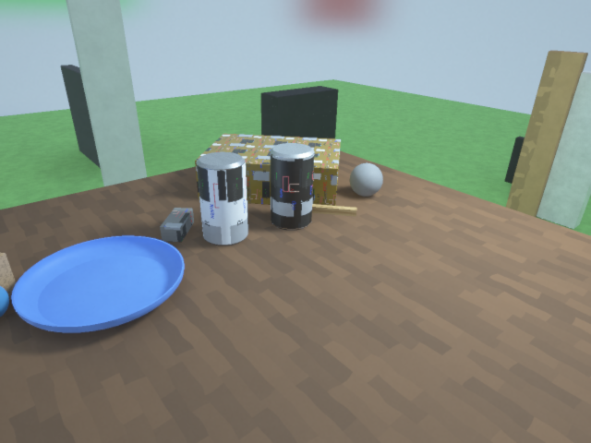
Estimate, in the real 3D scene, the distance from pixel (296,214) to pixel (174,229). 181 mm
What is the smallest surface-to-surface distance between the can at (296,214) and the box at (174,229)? 122 mm
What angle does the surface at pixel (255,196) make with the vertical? 0°
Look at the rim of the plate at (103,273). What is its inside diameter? 179 mm
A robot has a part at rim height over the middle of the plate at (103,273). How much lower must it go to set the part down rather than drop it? 19 mm
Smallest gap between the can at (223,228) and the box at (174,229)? 27 mm
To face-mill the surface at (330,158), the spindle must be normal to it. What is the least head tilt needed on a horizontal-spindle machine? 90°
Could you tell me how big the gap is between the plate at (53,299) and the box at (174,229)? 32 mm
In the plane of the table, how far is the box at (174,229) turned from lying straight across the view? 87°
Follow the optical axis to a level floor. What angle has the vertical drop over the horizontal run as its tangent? 27°
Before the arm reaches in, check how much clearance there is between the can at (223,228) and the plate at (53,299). 60 mm
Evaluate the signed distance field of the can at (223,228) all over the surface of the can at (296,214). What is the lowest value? 44 mm
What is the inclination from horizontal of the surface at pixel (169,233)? 90°
